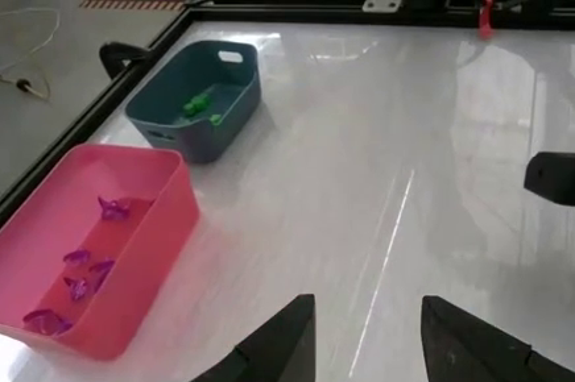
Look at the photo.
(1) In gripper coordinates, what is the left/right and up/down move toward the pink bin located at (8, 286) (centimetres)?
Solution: Left by 28.1 centimeters; down by 10.2 centimeters
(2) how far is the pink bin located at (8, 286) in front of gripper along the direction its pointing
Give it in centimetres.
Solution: About 22.2 centimeters
